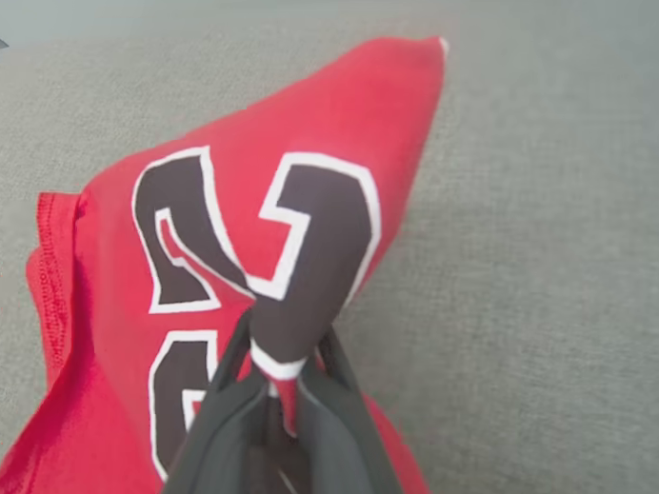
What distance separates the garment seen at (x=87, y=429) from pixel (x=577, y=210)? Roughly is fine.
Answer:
221 mm
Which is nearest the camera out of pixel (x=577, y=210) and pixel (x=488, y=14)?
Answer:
pixel (x=577, y=210)
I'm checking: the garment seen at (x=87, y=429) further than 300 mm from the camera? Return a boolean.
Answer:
false
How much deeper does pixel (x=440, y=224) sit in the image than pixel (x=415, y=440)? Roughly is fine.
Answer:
32 mm
